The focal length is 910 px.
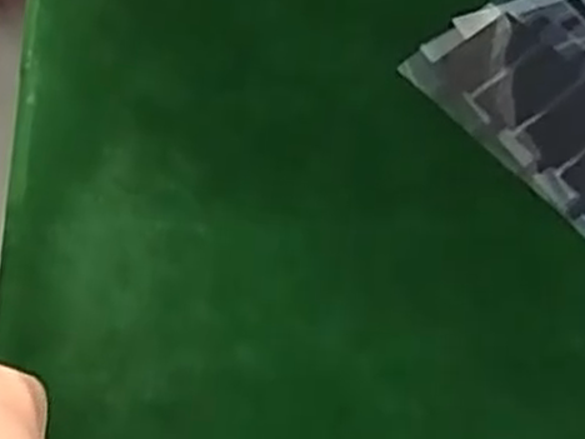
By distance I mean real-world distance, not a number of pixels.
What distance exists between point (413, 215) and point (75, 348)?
0.119 metres

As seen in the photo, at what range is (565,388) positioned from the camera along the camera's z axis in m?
0.287

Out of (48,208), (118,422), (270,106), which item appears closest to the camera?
(118,422)

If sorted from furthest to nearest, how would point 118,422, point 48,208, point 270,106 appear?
point 270,106 → point 48,208 → point 118,422

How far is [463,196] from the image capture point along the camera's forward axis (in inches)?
12.42

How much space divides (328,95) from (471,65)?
0.056 metres

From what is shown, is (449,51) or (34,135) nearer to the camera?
(34,135)

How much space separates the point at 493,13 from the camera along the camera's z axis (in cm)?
35.2

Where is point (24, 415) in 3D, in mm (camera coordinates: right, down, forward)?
(-53, 39, 183)

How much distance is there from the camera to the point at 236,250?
29.7 cm

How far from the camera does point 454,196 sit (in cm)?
31.5

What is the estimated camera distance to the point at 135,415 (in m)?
0.265

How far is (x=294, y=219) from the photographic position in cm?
30.7

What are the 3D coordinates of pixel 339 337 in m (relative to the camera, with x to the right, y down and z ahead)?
(0.014, 0.036, 0.286)

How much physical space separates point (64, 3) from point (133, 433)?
0.165 metres

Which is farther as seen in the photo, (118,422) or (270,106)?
(270,106)

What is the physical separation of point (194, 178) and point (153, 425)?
85 mm

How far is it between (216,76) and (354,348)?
0.371 feet

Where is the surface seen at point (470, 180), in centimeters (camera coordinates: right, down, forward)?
(6.2, -1.4, 31.9)

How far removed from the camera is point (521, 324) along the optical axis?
0.966ft

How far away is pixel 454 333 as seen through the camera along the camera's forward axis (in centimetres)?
29.1

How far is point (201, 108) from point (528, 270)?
0.125m

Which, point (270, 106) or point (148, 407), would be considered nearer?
point (148, 407)
